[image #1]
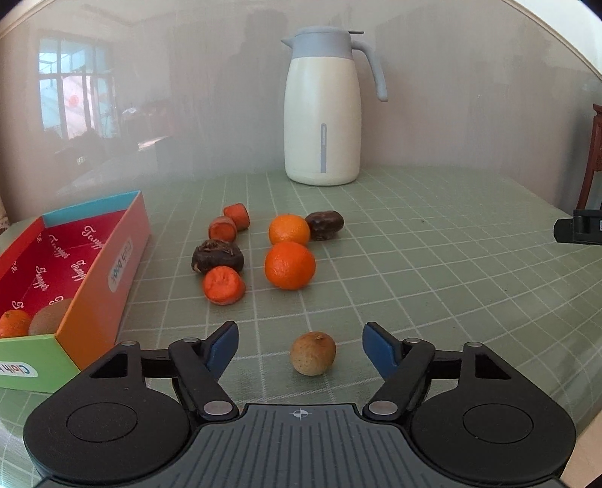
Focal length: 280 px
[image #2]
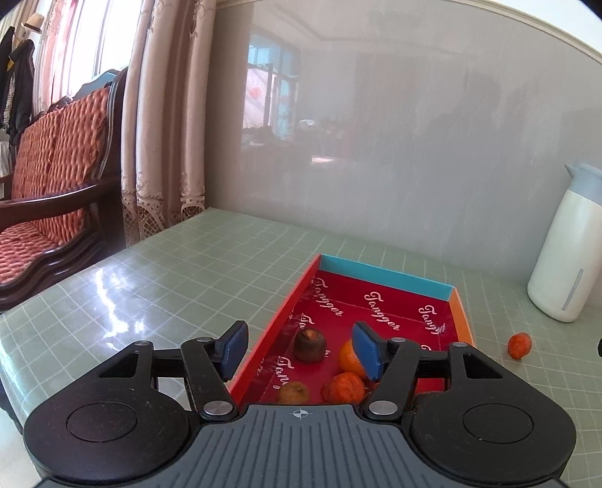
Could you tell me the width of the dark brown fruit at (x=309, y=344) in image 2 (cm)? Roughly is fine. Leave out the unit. 3
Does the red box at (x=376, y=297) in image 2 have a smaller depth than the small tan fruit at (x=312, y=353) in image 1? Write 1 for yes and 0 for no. 0
